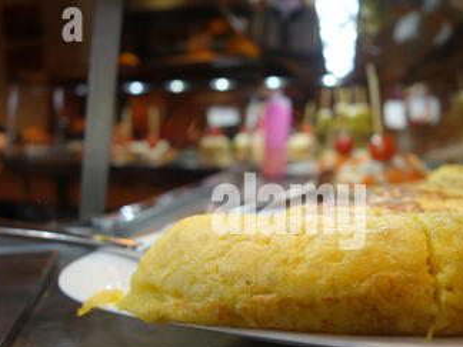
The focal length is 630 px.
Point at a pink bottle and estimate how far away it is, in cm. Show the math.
Position in the image: (276, 134)
Endpoints: (273, 177), (280, 93)
Size in the image = sqrt((280 - 273)**2 + (177 - 93)**2) = 84 px
Physical size ~ 18.0 cm
Distance from the camera = focal length * physical size / size in the image = 630 * 18.0 / 84 = 135.0 cm
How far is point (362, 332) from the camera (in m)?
0.536
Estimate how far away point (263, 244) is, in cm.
55.2
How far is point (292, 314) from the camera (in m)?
0.537
